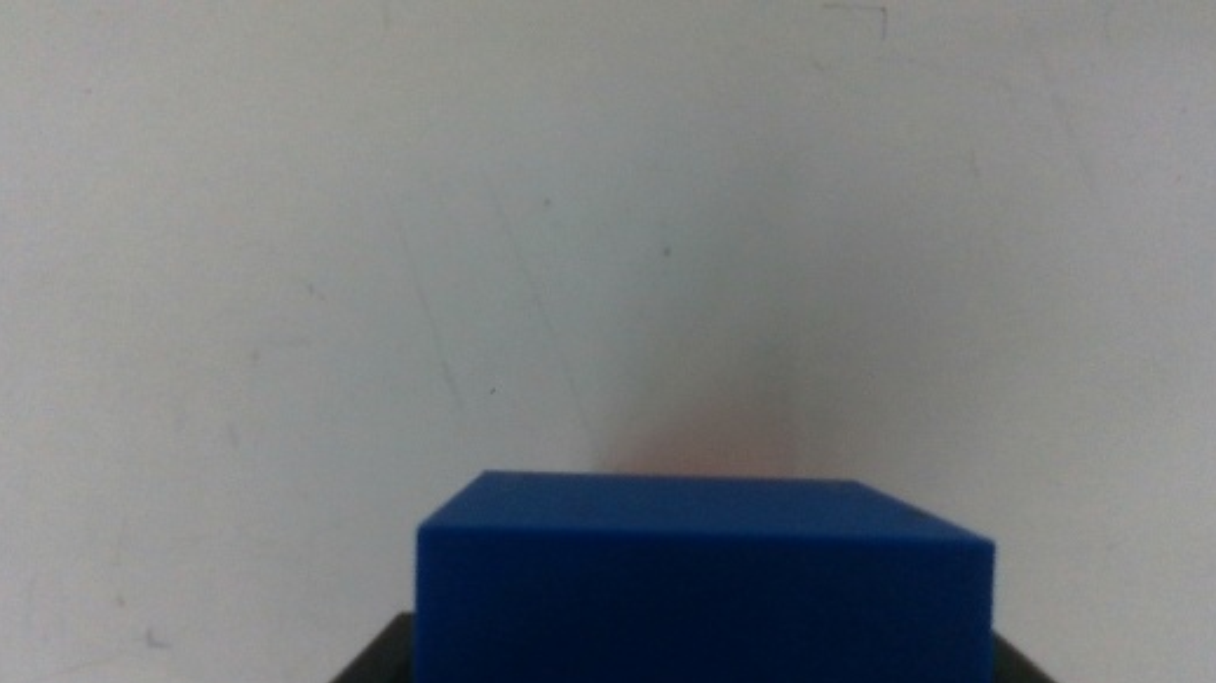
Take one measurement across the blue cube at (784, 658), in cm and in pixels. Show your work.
Actual size ≈ 5.6 cm
Opposite edges: (414, 658), (991, 658)
Size in the image = 991 − 414 = 577 px
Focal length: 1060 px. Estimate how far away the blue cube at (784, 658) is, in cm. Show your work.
Depth = focal length × actual size ÷ size in the image = 1060 × 5.6 ÷ 577 = 10.3 cm
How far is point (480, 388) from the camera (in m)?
0.247
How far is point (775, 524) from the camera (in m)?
0.121
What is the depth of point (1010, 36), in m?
0.254
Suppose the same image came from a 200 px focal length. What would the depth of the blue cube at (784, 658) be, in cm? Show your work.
Depth = focal length × actual size ÷ size in the image = 200 × 5.6 ÷ 577 = 1.9 cm
